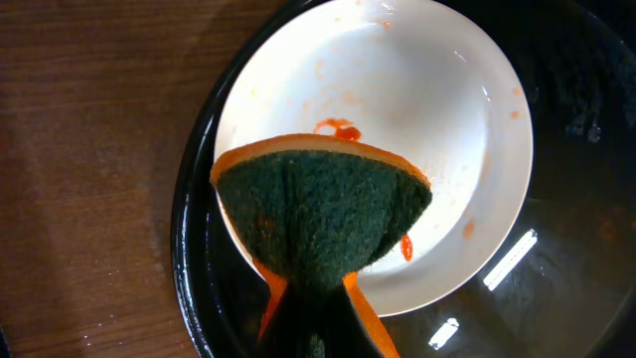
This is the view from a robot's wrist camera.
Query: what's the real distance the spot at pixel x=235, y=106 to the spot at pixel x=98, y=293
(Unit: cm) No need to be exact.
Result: Around 15 cm.
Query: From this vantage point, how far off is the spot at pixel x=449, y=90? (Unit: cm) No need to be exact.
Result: Around 20 cm.
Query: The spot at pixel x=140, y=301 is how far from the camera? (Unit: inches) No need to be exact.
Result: Around 8 in.
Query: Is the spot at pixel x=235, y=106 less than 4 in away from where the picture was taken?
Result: No.
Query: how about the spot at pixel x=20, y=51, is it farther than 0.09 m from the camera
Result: Yes.
